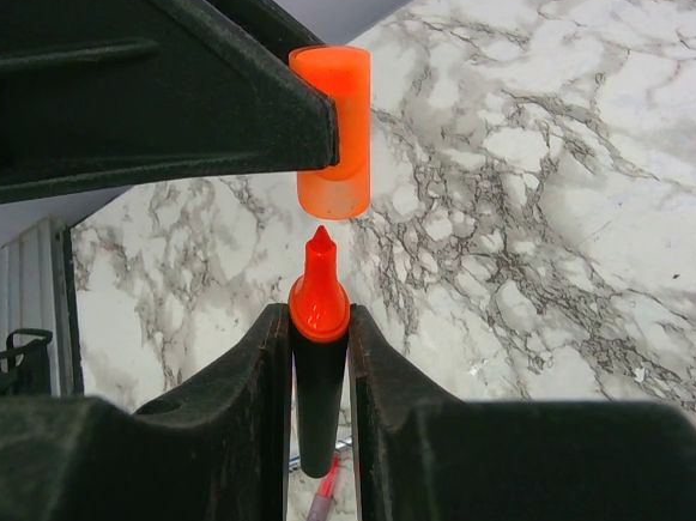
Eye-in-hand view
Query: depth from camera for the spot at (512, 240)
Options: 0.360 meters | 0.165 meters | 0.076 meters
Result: 0.360 meters
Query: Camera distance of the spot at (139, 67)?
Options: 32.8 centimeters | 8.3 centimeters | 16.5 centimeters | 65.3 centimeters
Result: 8.3 centimeters
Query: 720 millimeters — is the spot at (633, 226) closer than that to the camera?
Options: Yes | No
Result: Yes
